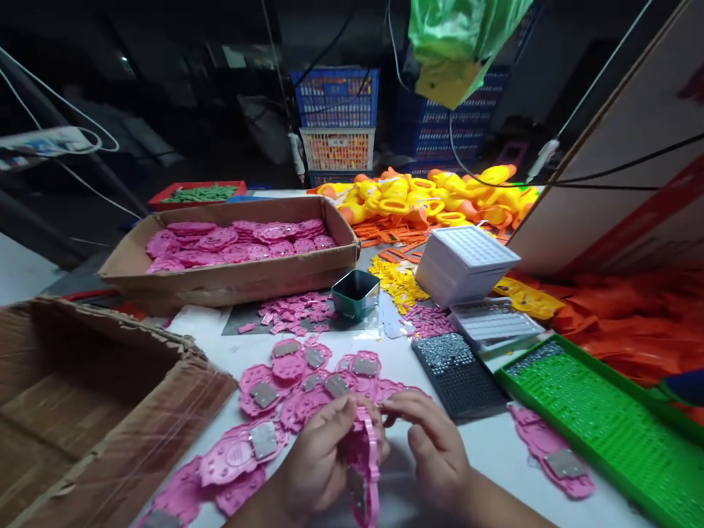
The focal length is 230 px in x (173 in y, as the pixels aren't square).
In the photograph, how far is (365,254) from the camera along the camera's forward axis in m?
0.621

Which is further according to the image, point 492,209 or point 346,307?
point 492,209

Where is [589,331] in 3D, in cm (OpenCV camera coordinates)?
(42.8, 16.0, 40.9)

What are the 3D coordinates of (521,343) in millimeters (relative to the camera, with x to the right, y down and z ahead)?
(308, 190, 415)

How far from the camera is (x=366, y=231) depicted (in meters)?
0.688

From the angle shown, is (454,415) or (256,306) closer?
(454,415)

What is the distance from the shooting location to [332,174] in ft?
6.633

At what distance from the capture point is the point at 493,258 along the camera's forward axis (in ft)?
1.239

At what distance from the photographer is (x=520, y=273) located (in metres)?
0.564

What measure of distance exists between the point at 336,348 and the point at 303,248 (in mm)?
323

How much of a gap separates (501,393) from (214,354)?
46.8 cm

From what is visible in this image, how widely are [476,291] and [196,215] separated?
2.258 ft

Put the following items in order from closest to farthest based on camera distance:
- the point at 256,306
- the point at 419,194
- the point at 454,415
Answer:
the point at 454,415 < the point at 256,306 < the point at 419,194

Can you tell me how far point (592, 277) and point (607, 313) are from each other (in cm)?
10.5

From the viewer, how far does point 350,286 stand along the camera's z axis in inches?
18.74

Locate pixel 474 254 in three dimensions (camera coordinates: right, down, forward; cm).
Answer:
(20.6, -2.2, 38.5)

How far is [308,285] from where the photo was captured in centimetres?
49.3

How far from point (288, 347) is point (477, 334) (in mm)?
323

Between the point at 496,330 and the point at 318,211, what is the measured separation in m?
0.545

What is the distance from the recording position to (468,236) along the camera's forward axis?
0.427 metres

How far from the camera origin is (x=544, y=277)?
0.556m

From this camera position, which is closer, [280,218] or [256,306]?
[256,306]

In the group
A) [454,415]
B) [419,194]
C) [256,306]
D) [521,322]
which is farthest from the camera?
[419,194]
